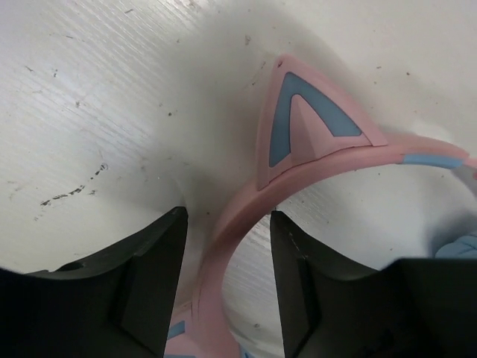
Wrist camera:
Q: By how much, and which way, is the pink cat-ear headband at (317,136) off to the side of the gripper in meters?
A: 0.035 m right, approximately.
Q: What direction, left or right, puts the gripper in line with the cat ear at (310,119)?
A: Looks like right.
